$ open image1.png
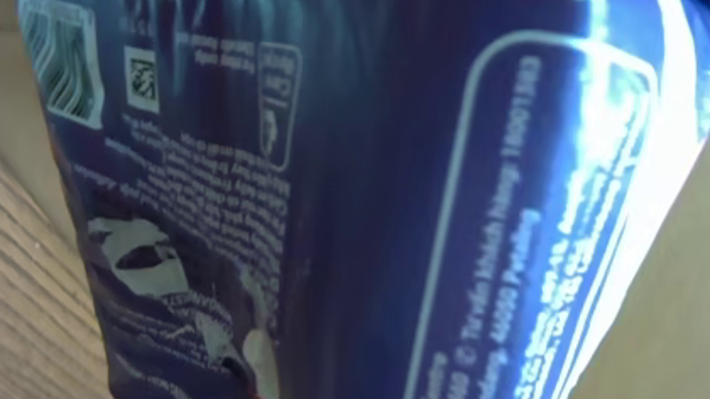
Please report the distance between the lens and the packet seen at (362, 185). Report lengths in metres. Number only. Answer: 0.063
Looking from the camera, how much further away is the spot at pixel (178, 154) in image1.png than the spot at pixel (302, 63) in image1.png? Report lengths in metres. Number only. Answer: 0.027
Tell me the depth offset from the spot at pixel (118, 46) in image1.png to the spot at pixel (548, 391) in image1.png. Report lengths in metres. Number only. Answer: -0.038
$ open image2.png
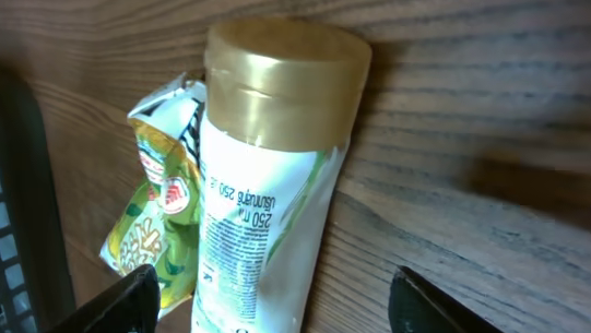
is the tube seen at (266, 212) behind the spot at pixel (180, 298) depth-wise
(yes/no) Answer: no
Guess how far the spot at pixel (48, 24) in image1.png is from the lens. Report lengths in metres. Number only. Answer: 0.112
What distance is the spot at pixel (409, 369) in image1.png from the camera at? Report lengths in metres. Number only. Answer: 0.061
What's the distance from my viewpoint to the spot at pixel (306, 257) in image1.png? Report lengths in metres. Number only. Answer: 0.073
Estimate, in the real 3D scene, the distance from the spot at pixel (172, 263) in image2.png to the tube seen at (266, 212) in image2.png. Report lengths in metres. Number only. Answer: 0.074
